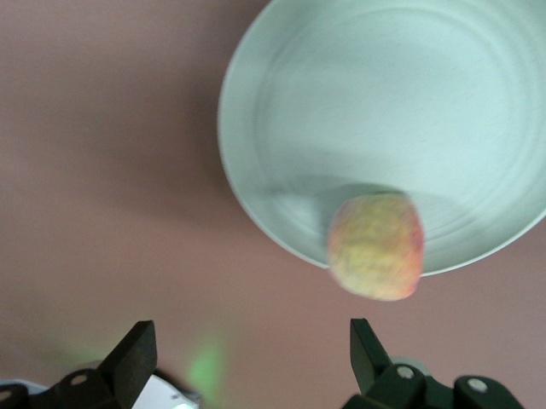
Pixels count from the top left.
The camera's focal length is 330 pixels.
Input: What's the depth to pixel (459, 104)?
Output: Approx. 20.4 centimeters.
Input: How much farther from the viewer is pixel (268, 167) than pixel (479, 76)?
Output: Approx. 6.6 centimeters.
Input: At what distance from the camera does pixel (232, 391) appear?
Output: Approx. 50.6 centimeters.
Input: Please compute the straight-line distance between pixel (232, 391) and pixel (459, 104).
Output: Approx. 49.7 centimeters.
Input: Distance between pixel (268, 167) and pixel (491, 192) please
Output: Approx. 15.9 centimeters.
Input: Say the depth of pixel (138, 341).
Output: Approx. 13.1 centimeters.
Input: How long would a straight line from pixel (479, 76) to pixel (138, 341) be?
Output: Approx. 22.7 centimeters.
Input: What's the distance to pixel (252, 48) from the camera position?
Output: Approx. 20.9 centimeters.
